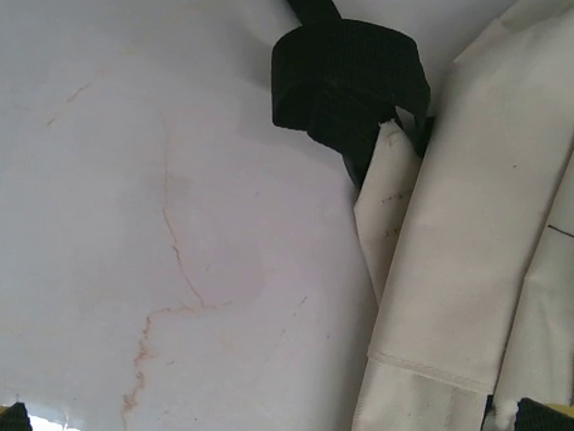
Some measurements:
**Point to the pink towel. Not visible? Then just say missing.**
missing

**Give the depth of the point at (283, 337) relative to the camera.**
23.4 cm

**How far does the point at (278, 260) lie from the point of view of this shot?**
23.2 cm

